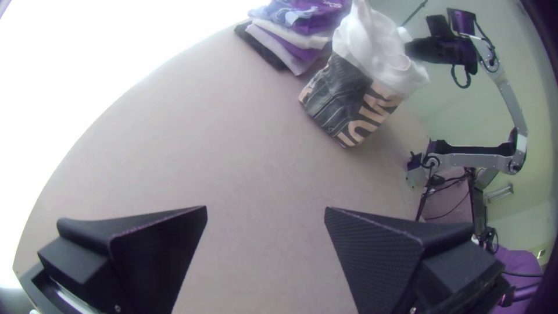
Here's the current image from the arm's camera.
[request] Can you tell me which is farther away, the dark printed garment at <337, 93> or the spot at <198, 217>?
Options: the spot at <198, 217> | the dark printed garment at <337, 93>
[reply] the dark printed garment at <337, 93>
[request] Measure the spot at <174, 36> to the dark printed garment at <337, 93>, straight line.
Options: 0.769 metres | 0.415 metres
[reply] 0.415 metres
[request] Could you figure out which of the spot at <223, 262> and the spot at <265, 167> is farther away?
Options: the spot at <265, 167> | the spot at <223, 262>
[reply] the spot at <265, 167>
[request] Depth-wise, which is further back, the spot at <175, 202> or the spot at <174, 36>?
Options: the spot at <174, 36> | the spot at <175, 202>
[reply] the spot at <174, 36>
